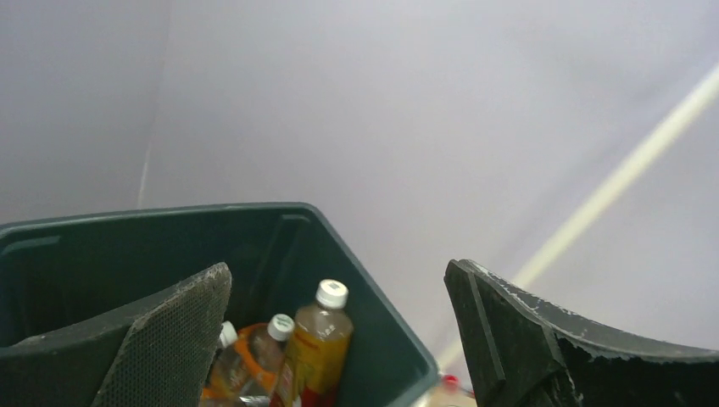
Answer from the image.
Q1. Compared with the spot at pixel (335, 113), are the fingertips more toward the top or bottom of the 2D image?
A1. bottom

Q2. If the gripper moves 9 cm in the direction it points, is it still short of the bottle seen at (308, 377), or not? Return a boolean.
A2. false

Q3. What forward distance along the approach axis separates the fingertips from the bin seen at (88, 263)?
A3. approximately 10.0 cm

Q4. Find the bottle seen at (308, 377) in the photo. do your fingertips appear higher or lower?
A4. higher

